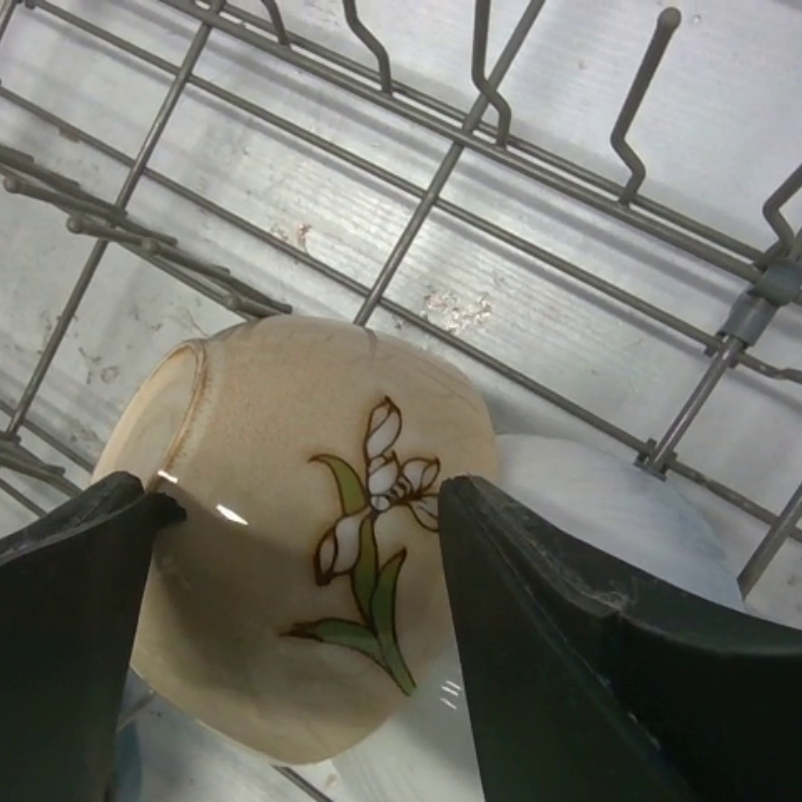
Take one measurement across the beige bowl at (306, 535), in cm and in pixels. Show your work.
Actual size ~ 9.9 cm
Edge pixels: (215, 730), (350, 324)
Size in the image = sqrt((350 - 215)**2 + (730 - 324)**2) = 428 px
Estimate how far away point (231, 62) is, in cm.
31.0
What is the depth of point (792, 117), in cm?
24.5
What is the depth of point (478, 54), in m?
0.25
